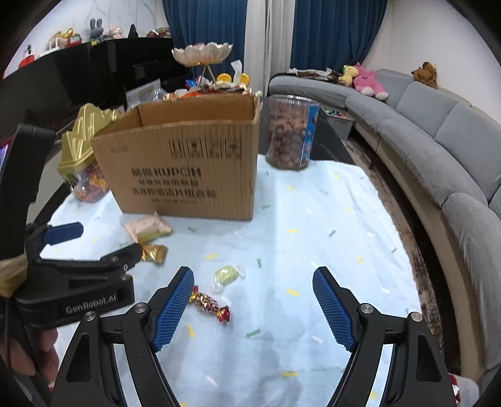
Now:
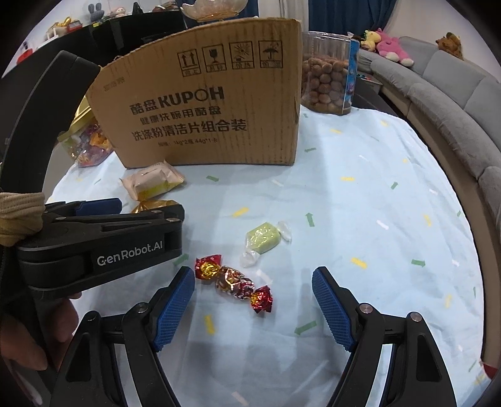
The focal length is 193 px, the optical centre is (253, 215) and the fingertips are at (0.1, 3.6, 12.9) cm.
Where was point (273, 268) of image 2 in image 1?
[232, 295]
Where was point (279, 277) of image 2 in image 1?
[236, 300]
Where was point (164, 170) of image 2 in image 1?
[157, 222]
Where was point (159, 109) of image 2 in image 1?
[154, 176]
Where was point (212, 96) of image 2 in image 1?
[193, 174]
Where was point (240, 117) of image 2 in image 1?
[212, 189]
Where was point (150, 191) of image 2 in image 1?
[146, 237]
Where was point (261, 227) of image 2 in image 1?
[225, 268]
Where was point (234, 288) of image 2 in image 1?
[206, 306]
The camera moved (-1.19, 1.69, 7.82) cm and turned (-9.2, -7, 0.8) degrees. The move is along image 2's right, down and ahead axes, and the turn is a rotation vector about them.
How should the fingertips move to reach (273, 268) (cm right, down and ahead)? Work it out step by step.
Same point in image 1: (232, 295)
Lens distortion: too large to triangulate
Depth by eye: about 14.1 cm
Right of the camera = (x - centre x) * depth / focal length = (273 - 253) * 14.1 / 193 = 1.5 cm
Down from the camera = (y - centre y) * depth / focal length = (268 - 215) * 14.1 / 193 = 3.9 cm
Offset = (right, down, depth) - fingertips = (1.5, 3.9, 14.1) - (0.1, 3.6, 12.9) = (1.4, 0.3, 1.2) cm
Would closing now pinch that exact spot? maybe
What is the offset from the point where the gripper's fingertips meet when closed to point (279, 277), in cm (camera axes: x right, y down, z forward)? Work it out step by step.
Same point in image 1: (236, 300)
Lens distortion: too large to triangulate
Depth by eye: about 13.7 cm
Right of the camera: about 1.9 cm
Down from the camera: about 4.6 cm
Offset = (right, down, depth) - fingertips = (1.9, 4.6, 13.7) - (0.1, 3.6, 12.9) = (1.8, 1.0, 0.8) cm
Would closing now pinch that exact spot? maybe
